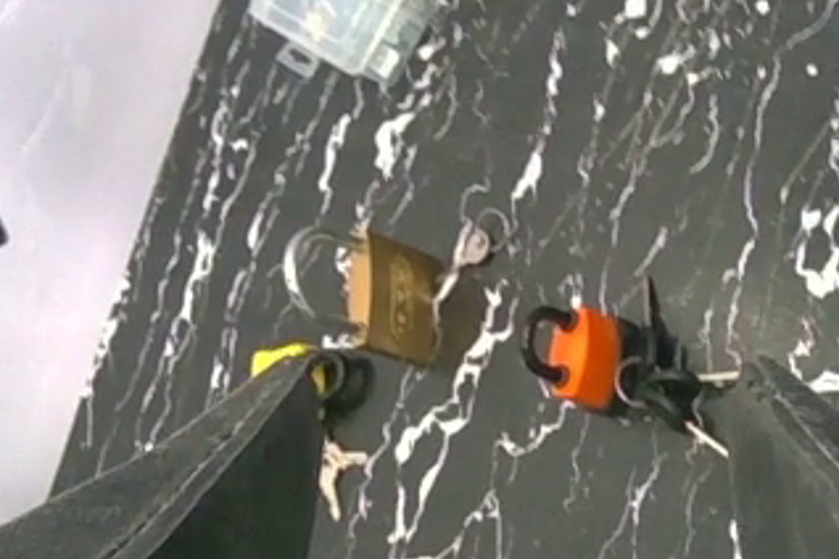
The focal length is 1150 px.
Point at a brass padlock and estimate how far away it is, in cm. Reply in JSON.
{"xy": [391, 317], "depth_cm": 61.7}
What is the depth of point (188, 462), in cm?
10.5
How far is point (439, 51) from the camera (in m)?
0.712
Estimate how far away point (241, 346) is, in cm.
75.2
